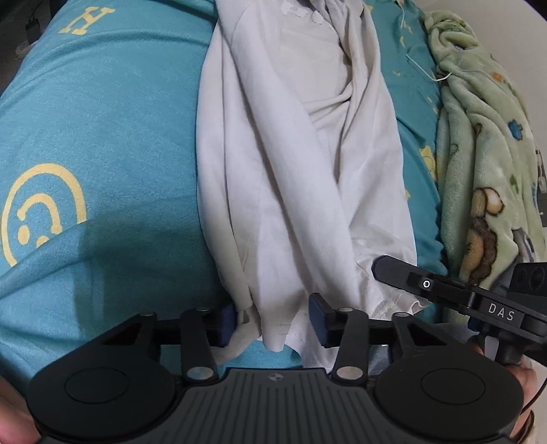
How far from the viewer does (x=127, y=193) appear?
0.465ft

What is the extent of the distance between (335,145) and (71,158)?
21.0 centimetres

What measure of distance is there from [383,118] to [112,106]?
0.837 feet

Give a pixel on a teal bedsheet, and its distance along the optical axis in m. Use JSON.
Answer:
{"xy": [103, 137], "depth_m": 0.133}

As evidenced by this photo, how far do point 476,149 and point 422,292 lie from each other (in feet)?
1.248

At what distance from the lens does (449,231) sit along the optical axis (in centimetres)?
35.5

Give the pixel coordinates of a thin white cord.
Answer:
(420, 68)

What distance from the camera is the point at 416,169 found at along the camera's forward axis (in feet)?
1.093

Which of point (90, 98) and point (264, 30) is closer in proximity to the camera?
point (90, 98)

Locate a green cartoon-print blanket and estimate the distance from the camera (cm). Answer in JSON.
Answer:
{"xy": [484, 170], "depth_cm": 31.1}

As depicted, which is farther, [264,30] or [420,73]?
[420,73]

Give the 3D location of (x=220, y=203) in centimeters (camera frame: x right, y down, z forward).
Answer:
(-3.5, -2.2, 15.8)

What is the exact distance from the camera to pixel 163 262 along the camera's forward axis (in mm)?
151

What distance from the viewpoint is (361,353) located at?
0.225 feet

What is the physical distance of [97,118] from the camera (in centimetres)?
13.0

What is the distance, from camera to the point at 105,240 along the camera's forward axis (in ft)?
0.424

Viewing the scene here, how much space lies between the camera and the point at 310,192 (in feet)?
0.467

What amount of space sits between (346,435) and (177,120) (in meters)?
0.195

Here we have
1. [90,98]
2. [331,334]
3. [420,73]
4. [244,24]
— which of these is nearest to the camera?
[331,334]

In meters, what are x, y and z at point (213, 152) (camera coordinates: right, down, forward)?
(-0.041, -0.056, 0.157)
